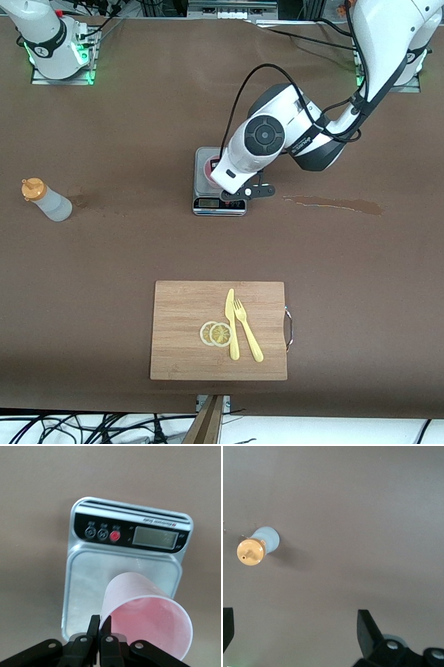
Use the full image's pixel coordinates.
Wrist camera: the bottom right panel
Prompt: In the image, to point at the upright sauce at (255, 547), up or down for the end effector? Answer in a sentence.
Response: To face the upright sauce at (255, 547) head-on, the arm should shift in its camera frame up.

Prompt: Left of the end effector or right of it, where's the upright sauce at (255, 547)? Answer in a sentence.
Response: In this image, the upright sauce at (255, 547) sits on the gripper's left.

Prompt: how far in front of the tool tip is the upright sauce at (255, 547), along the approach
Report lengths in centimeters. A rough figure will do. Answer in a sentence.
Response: The remaining forward travel before the fingers are even with the upright sauce at (255, 547) is 25 cm.

